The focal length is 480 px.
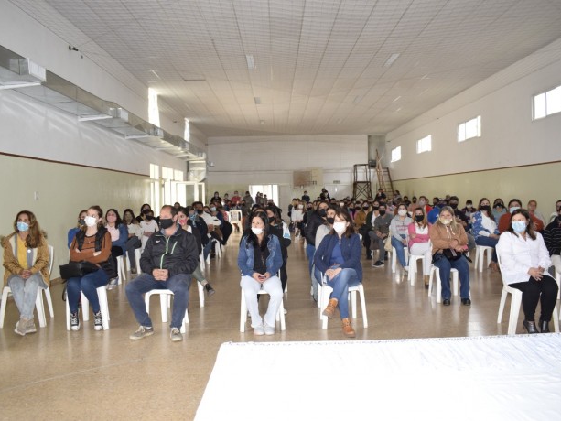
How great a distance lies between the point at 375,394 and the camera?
8.21 feet

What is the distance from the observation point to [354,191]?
24.0m

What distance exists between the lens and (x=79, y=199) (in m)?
8.92

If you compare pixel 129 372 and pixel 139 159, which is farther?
pixel 139 159

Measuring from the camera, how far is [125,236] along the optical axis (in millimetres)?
7688

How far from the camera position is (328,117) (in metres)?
18.5

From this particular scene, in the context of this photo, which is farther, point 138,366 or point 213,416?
point 138,366

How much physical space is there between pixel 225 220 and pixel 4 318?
6627mm

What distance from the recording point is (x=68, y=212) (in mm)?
8424

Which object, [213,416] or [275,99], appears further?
[275,99]

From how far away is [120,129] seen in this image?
1045 cm

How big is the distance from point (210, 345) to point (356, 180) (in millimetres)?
20372

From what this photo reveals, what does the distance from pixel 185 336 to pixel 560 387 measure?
329 cm

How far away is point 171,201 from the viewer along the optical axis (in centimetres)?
1728

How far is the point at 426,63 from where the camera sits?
35.9ft

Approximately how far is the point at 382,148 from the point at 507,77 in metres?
13.1

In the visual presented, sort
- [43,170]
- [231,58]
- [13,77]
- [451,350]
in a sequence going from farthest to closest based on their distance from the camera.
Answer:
[231,58]
[43,170]
[13,77]
[451,350]

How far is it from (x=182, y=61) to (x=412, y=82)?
6167 mm

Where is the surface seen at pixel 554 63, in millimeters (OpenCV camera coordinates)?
(5575, -2993, 9747)

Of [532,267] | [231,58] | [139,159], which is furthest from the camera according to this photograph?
[139,159]

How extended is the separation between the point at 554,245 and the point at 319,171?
18.3m

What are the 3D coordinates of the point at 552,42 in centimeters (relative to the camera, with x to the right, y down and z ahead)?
(540, -334, 951)

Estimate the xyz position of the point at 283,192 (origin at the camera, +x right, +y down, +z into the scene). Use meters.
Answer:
(0.14, -0.91, 24.48)
